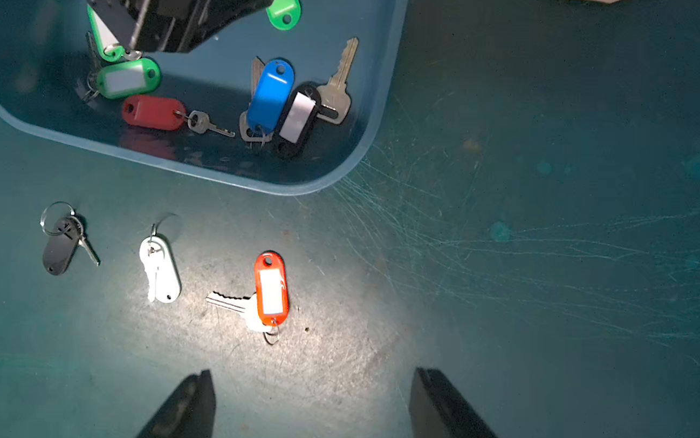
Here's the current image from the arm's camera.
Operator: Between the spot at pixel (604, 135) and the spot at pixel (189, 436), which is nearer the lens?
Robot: the spot at pixel (189, 436)
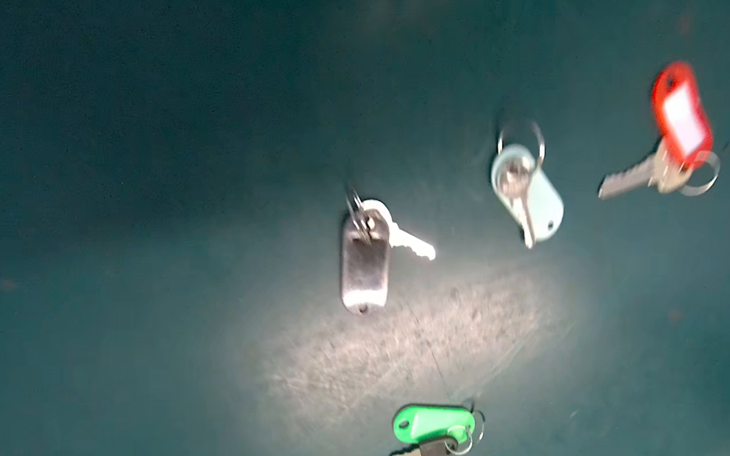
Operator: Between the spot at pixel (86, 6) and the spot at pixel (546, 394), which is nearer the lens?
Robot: the spot at pixel (86, 6)
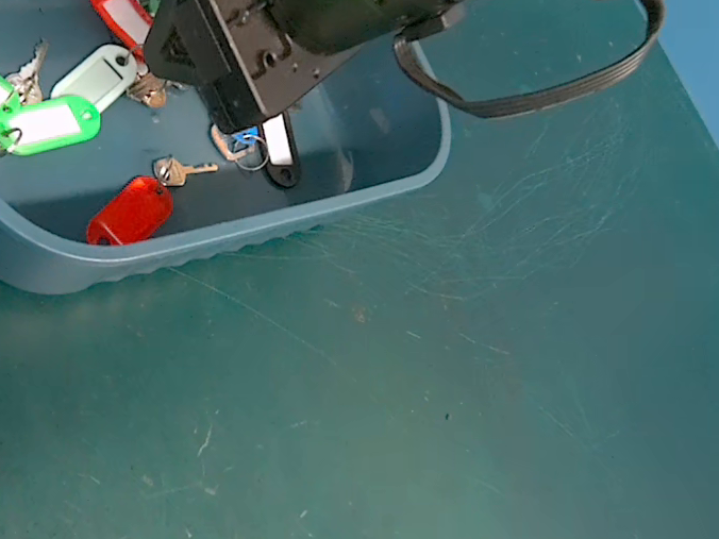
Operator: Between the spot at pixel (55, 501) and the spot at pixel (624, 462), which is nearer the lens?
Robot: the spot at pixel (55, 501)
